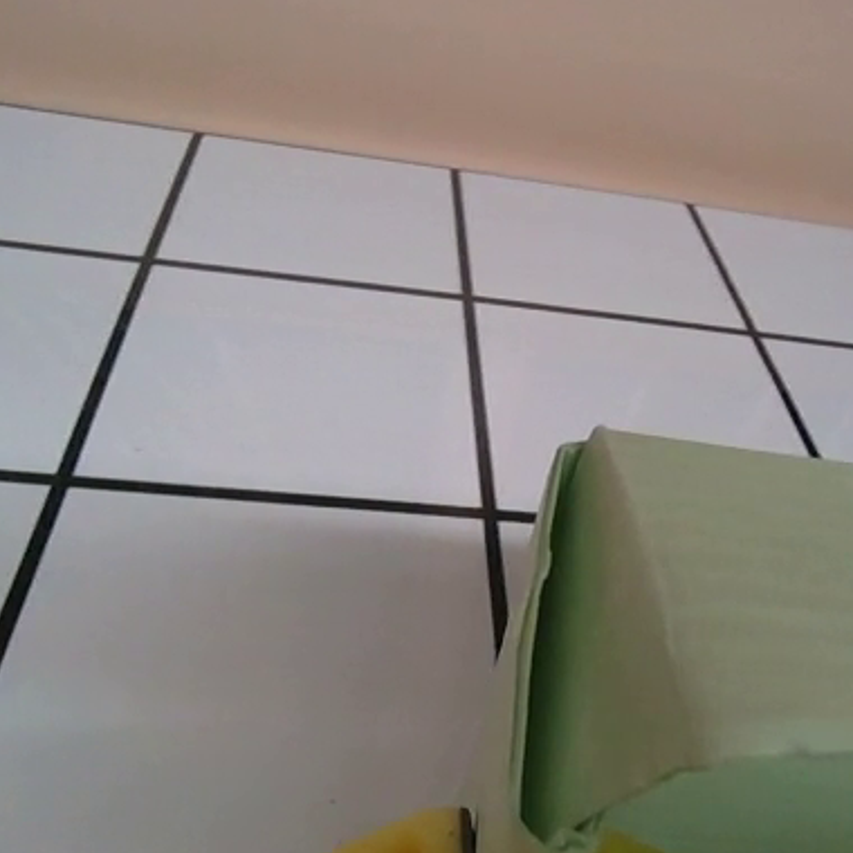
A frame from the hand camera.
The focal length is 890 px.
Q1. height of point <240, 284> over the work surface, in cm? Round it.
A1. 0 cm

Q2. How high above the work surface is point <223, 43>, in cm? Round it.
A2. 2 cm

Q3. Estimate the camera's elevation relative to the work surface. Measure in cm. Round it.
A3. 15 cm

